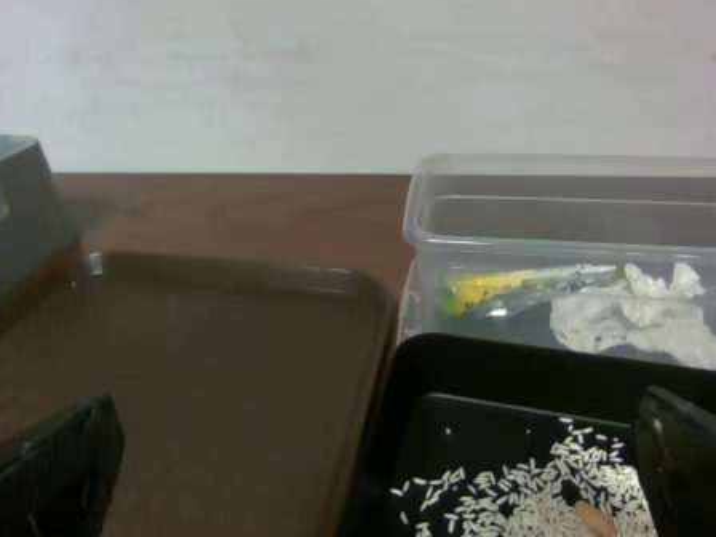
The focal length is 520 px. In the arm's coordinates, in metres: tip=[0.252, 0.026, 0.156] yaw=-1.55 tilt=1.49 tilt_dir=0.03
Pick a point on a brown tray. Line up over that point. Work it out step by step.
Brown tray: pixel (234, 347)
Where the gripper would land: below the image
Offset right in the image ≈ -0.105 m
Offset up in the image ≈ 0.216 m
Image right, in the arm's axes = (cos(yaw), sin(yaw)) = (cos(-1.55), sin(-1.55)) = (0.021, -1.000)
Image up, in the arm's axes = (-sin(yaw), cos(yaw)) = (1.000, 0.021)
Move = offset right * image right + offset up * image up = -0.105 * (0.021, -1.000) + 0.216 * (1.000, 0.021) = (0.214, 0.110) m
Target = tip + move = (0.252, 0.026) + (0.214, 0.110) = (0.466, 0.136) m
Length of the move = sqrt(0.214^2 + 0.110^2) = 0.241 m
Lined up already (within 0.02 m)? 0.241 >= 0.02, so no
